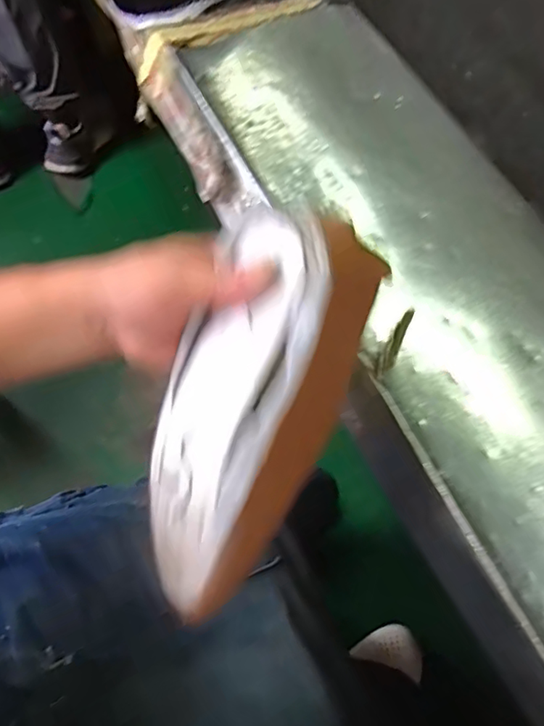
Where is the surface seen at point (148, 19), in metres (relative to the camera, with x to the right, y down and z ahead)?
(-0.133, -0.367, 0.613)

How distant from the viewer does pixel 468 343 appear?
45.0 cm

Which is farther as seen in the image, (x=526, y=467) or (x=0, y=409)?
(x=0, y=409)

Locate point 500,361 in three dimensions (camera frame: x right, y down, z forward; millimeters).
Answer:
(177, 0, 442)

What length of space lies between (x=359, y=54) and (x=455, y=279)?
307 millimetres

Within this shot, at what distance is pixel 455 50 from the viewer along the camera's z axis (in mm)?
685

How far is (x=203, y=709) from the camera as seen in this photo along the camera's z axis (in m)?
0.446

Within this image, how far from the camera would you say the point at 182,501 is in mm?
335

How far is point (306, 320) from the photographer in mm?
277

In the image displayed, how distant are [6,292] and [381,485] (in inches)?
31.36

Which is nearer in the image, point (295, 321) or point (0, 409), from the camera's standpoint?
point (295, 321)

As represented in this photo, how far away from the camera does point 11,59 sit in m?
1.225

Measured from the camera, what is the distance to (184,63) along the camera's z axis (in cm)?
58.1

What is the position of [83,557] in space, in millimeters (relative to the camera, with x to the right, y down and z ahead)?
(-164, 169, 476)

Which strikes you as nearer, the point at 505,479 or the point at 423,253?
the point at 505,479

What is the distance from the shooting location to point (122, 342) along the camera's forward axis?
13.54 inches

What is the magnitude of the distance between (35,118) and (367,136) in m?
1.059

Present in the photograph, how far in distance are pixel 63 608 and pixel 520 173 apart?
0.604 m

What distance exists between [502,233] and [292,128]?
0.221m

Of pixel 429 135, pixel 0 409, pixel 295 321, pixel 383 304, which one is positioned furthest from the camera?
pixel 0 409

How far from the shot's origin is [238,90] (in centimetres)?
57.6

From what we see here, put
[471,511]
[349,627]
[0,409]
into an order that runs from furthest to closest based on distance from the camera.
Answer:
[0,409] → [349,627] → [471,511]

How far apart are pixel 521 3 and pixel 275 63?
14.73 inches
